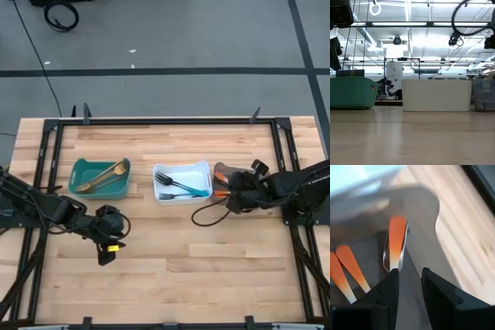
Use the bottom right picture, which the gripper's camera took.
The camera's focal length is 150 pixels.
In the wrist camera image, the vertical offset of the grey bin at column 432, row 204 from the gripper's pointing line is 0.037 m up.
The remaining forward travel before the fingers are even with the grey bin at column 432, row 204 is 0.166 m.
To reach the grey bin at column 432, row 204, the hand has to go right.
